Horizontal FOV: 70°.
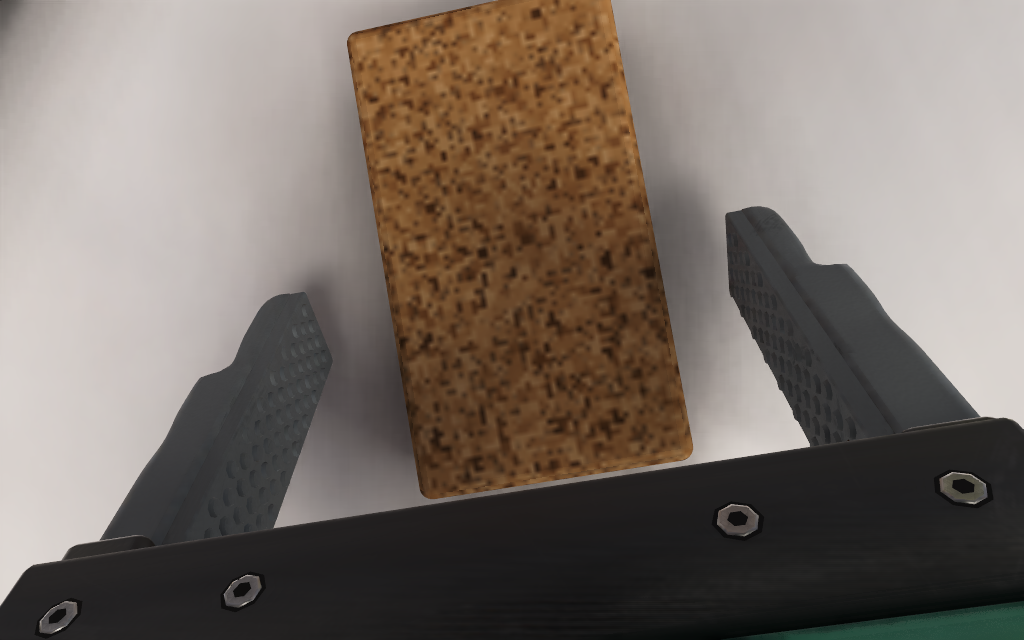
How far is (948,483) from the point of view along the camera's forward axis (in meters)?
0.068

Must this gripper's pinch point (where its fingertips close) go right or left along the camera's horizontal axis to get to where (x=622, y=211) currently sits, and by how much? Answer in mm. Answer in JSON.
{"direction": "right", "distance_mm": 23}

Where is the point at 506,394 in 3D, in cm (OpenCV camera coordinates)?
(-0.1, 1.7, 16.1)

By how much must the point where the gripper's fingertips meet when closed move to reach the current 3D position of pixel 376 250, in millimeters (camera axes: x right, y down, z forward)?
(-38, -12, 31)

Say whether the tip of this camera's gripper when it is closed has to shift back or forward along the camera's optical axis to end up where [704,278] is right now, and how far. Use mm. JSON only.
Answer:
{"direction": "forward", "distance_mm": 21}

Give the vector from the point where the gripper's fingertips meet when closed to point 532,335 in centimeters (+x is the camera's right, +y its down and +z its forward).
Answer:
(0.3, 1.0, -0.4)

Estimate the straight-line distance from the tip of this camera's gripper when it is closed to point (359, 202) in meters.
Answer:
0.059

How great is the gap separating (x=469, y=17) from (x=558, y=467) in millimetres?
103

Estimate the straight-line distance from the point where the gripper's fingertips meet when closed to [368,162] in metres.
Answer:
0.045

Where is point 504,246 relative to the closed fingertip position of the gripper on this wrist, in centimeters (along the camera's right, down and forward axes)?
(-0.3, -1.0, -0.2)

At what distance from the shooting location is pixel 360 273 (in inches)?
7.70

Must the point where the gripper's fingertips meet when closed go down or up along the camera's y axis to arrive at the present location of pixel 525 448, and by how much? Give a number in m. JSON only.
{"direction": "down", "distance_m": 0.035}

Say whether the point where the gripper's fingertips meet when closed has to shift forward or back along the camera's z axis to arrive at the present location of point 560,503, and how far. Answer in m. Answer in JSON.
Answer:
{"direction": "back", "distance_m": 0.088}

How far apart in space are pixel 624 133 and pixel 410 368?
71 millimetres

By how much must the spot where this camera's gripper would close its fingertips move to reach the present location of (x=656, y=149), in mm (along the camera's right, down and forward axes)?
(36, -38, 24)

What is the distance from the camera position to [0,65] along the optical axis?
0.209m

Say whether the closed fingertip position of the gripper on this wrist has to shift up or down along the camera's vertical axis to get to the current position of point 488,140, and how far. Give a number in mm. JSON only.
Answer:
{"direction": "up", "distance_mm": 34}

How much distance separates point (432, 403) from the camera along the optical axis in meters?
0.163

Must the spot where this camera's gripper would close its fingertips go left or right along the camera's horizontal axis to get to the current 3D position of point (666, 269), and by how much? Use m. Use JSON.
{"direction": "right", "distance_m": 0.039}

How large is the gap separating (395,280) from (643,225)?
0.186 feet
